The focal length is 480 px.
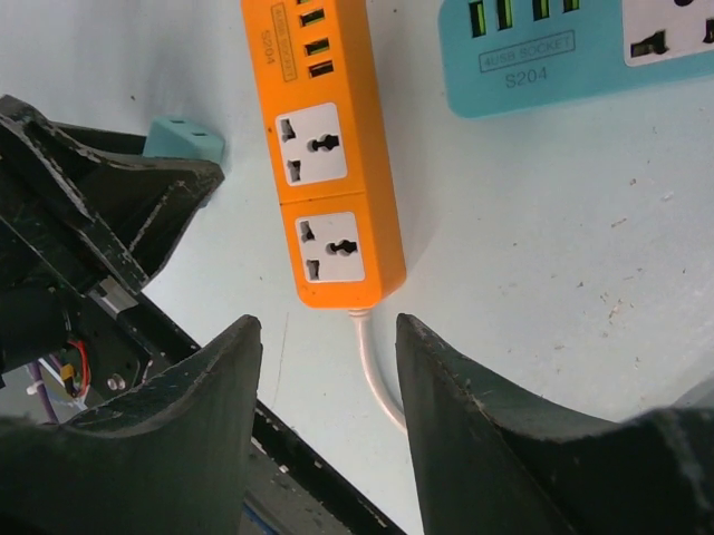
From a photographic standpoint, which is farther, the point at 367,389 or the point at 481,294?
the point at 367,389

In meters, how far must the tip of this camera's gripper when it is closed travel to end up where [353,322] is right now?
0.127

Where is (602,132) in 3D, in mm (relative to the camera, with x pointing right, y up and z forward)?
(99, 55, 199)

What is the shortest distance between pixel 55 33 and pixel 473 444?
386mm

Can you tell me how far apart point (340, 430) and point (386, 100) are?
19.6cm

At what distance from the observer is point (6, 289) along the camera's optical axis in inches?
7.94

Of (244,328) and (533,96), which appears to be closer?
(244,328)

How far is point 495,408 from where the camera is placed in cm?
7.8

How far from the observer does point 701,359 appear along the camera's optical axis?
205 millimetres

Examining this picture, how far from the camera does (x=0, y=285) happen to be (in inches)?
7.79

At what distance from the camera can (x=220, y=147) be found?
0.276 metres

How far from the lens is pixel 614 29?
0.164 metres

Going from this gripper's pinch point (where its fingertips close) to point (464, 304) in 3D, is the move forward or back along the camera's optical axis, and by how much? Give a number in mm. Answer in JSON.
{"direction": "forward", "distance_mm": 94}

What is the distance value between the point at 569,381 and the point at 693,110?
0.124m

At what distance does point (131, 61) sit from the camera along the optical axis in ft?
0.971

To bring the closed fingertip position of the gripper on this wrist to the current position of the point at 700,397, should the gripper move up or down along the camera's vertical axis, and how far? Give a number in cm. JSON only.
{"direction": "down", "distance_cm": 3.7}

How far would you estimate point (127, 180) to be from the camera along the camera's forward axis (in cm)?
22.0

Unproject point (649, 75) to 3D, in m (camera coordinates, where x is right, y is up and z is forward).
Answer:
(0.096, 0.064, 0.163)

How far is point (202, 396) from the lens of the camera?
0.268 feet

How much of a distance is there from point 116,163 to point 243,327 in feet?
0.422

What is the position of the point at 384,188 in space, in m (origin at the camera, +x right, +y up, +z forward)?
(0.013, 0.038, 0.232)

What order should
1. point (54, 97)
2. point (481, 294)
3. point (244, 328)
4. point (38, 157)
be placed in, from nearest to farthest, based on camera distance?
1. point (244, 328)
2. point (38, 157)
3. point (481, 294)
4. point (54, 97)

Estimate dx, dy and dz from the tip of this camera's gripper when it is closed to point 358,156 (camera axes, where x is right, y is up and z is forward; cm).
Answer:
(1.0, 6.7, 6.4)

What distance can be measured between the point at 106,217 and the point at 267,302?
0.111 meters

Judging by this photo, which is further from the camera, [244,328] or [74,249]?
[74,249]

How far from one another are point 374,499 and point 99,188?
9.49 inches

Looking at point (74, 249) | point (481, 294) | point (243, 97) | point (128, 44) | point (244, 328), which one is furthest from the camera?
point (128, 44)
